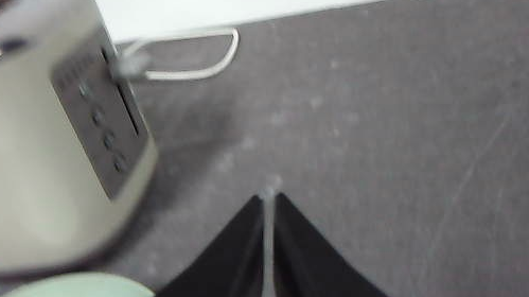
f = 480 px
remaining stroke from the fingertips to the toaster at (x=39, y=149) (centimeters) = 17.0
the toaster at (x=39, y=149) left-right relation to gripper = left
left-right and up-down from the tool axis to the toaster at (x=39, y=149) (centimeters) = left 14.5, down 7.2
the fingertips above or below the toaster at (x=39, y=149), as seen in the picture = below
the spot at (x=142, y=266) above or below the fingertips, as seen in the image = below
